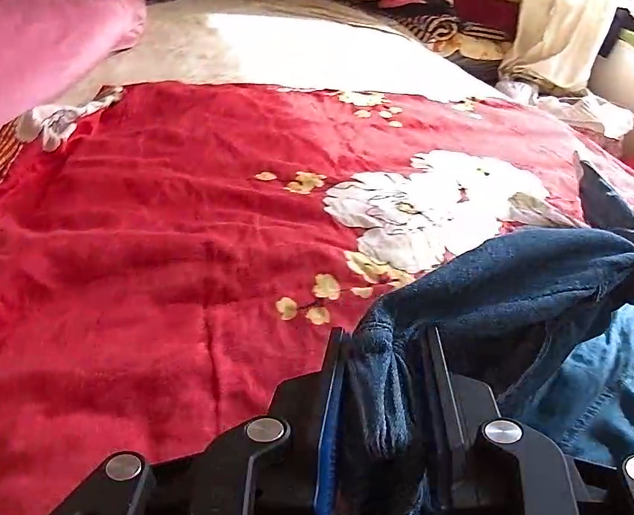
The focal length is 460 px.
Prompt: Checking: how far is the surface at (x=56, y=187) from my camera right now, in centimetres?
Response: 36.7 centimetres or so.

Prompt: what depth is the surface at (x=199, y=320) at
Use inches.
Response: That's 11.0 inches.

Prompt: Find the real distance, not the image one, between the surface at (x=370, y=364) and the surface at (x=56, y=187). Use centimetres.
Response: About 36.4 centimetres, straight-line.

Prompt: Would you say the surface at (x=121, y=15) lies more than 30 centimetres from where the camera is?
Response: Yep.

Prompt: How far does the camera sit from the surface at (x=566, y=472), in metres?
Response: Estimated at 0.063 metres.

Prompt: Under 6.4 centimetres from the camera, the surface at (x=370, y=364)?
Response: Nope.

